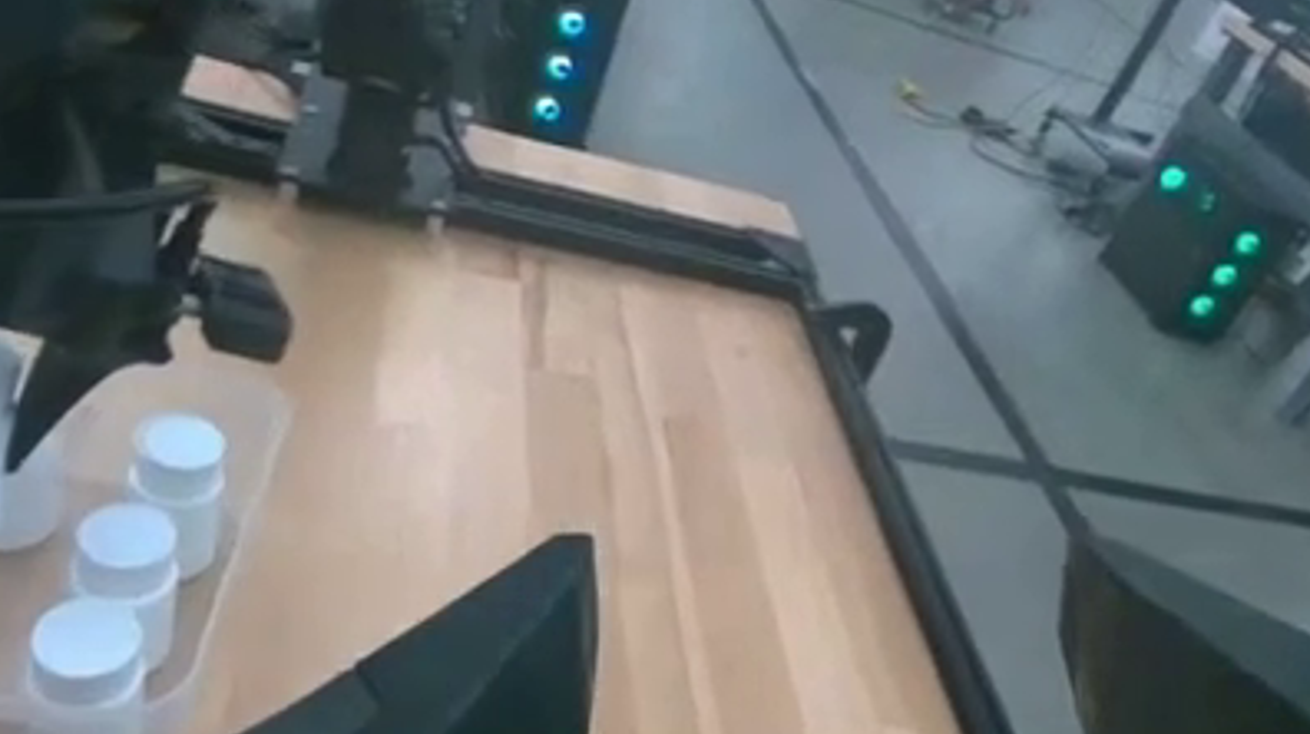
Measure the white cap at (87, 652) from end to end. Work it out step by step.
Real size ≈ 3.8 cm
Endpoints: (87, 600), (87, 705)
Size in pixels = 705 − 600 = 105 px
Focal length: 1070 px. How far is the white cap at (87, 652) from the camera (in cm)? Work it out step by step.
Distance from the camera = focal length × real size ÷ size in pixels = 1070 × 3.8 ÷ 105 = 38.7 cm
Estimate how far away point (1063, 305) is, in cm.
354.4
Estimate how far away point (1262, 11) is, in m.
3.835
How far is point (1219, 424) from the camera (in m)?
3.248
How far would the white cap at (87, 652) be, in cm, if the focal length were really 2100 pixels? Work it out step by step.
Distance from the camera = focal length × real size ÷ size in pixels = 2100 × 3.8 ÷ 105 = 76.0 cm
